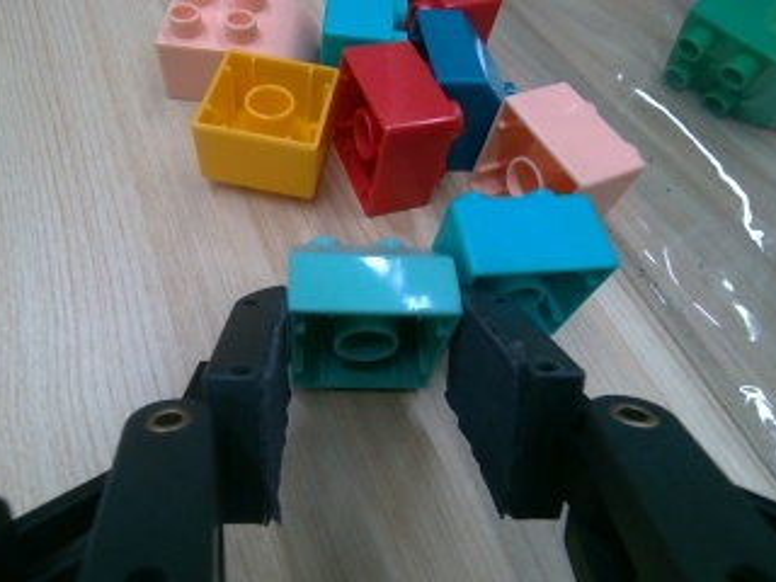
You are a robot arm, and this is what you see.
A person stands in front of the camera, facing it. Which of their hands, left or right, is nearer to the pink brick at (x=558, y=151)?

left

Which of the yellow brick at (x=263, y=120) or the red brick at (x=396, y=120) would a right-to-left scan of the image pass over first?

the red brick

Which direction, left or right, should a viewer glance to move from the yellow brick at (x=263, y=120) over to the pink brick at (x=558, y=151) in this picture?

right

